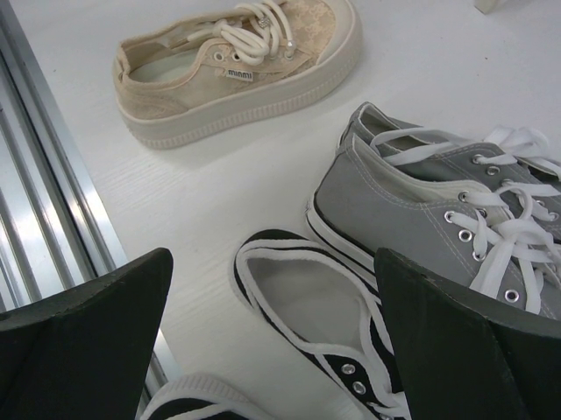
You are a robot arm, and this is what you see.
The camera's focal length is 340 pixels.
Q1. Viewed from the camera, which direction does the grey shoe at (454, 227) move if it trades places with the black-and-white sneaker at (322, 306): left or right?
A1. left

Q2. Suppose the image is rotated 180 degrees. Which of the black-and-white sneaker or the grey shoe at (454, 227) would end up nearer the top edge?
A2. the black-and-white sneaker

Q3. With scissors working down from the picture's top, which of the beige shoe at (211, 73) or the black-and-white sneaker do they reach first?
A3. the beige shoe

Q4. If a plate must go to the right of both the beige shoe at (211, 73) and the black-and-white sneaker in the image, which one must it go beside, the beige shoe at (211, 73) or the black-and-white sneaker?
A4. the black-and-white sneaker

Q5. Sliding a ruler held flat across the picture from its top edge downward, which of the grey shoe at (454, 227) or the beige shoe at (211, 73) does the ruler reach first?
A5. the beige shoe

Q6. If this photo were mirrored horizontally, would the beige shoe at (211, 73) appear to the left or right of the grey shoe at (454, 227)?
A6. right

